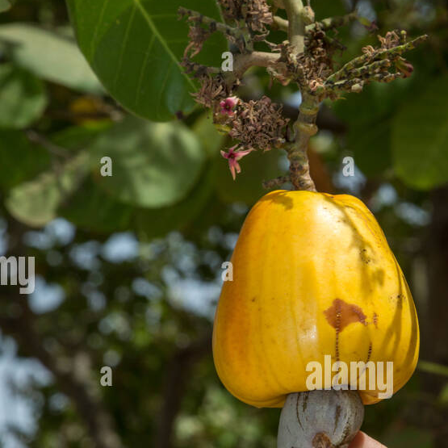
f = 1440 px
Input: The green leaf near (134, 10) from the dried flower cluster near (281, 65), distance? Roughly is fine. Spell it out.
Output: five inches
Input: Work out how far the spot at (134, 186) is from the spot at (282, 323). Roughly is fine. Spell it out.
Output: twelve inches
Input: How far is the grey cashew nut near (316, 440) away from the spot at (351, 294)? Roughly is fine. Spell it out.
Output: two inches
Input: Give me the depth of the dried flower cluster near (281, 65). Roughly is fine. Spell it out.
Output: sixteen inches
